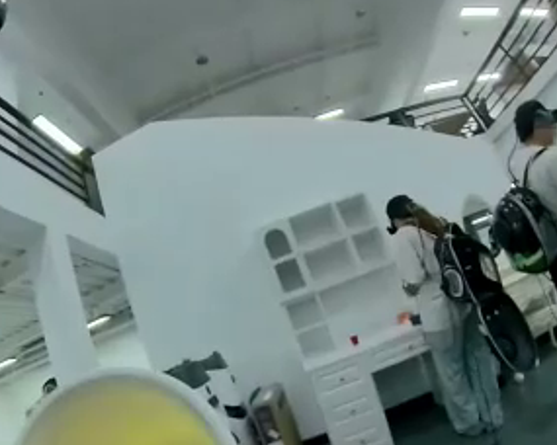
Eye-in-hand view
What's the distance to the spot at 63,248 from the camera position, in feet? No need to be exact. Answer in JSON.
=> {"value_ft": 6}
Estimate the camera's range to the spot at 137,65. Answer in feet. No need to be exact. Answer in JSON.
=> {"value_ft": 16}
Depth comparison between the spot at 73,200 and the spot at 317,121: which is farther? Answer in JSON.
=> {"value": "spot at 317,121"}
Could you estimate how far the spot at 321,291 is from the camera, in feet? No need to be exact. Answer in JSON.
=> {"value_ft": 7}
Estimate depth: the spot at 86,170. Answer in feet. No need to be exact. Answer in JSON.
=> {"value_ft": 10}
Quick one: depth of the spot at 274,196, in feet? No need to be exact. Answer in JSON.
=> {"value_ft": 9}
